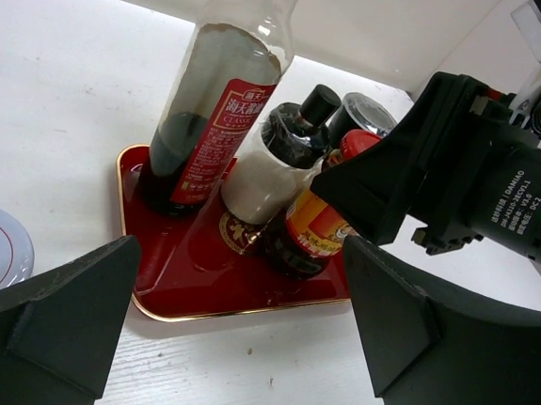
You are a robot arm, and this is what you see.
How long is a straight line from the fingertips to the tall bottle at (240, 54)? Answer in a sentence.
Answer:
Measured from the fingertips, the tall bottle at (240, 54) is 4.7 inches away.
